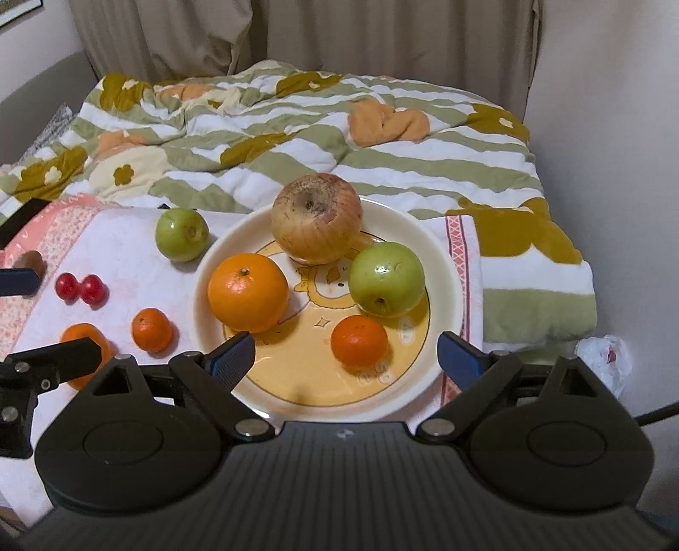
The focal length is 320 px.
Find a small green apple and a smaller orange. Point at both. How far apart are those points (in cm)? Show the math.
Small green apple: pixel (385, 274), depth ≈ 20.8 cm
Smaller orange: pixel (359, 341), depth ≈ 19.3 cm
Gap across the image ≈ 4.5 cm
Depth gap = 20.8 - 19.3 = 1.5 cm
Straight-line distance = √(gap across the image² + depth gap²) = √(4.5² + 1.5²) = 4.7 cm
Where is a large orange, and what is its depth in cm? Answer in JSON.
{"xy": [248, 289], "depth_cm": 20.2}
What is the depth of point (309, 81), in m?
1.012
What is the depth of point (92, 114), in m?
0.827
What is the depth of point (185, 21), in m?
0.915
